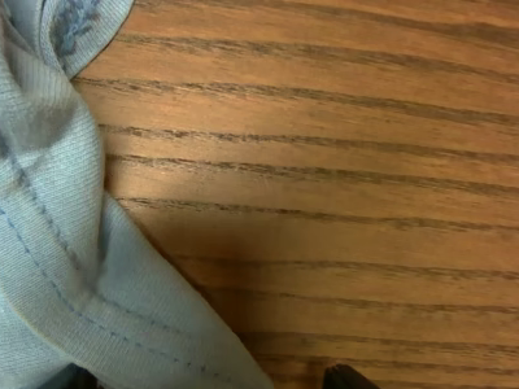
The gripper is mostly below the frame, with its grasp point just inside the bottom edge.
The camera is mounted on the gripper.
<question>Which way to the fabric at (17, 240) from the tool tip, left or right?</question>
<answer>Left.</answer>
